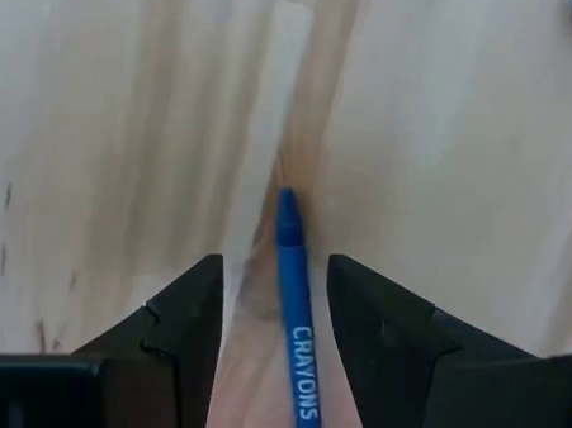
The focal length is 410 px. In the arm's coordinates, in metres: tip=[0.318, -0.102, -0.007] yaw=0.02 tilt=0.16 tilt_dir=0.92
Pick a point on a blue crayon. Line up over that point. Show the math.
Blue crayon: pixel (294, 303)
Where the gripper would land: (281, 272)
Error right in the image ≈ 0.004 m
Error up in the image ≈ -0.009 m
Image right, in the arm's axes = (cos(yaw), sin(yaw)) = (cos(0.02), sin(0.02)) = (1.000, 0.020)
Image up, in the arm's axes = (-sin(yaw), cos(yaw)) = (-0.020, 1.000)
Move = error right × image right + error up × image up = 0.004 × (1.000, 0.020) + (-0.009) × (-0.020, 1.000) = (0.004, -0.009) m
Target = tip + move = (0.318, -0.102) + (0.004, -0.009) = (0.322, -0.111) m
Distance to move = √(0.004² + (-0.009)²) = 0.010 m
Lined up to begin with (within 0.02 m)? 0.010 < 0.02, so yes
